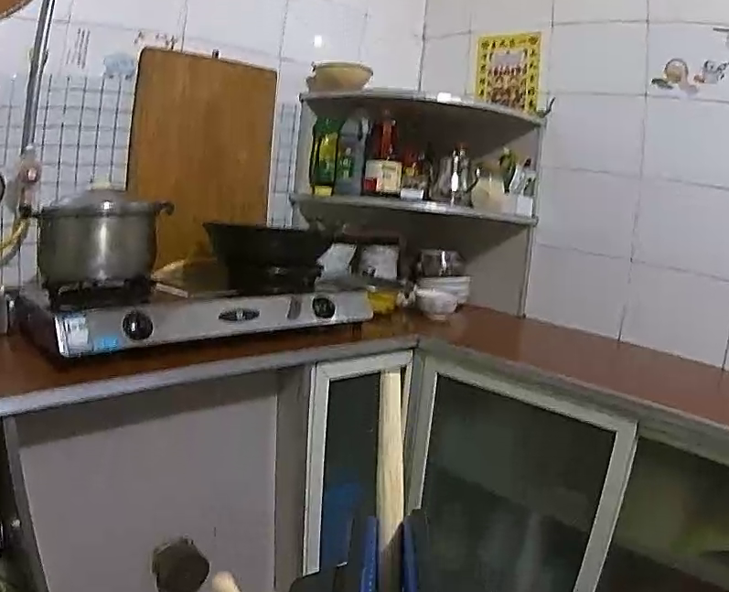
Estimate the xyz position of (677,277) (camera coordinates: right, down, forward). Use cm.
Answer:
(85.7, -7.9, 139.7)

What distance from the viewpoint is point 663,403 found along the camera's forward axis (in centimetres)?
92.7

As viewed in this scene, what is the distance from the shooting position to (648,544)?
0.952 metres

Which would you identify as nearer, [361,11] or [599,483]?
[599,483]

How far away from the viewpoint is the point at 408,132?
1.705 meters

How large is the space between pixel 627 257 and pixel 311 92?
1041 mm

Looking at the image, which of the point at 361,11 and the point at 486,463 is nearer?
the point at 486,463

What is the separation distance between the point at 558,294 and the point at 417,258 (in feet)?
1.532

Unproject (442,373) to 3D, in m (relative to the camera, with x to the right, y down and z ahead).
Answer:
(0.176, 0.175, 1.267)

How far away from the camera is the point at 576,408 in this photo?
3.364 ft

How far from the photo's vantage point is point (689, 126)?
134.7 centimetres

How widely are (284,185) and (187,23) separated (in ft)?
1.900

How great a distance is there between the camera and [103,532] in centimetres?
86.7

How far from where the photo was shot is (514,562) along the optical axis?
1.168 meters

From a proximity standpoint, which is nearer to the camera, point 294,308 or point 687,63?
point 294,308

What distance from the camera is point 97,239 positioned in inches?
37.07

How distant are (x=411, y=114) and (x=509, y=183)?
1.174 feet
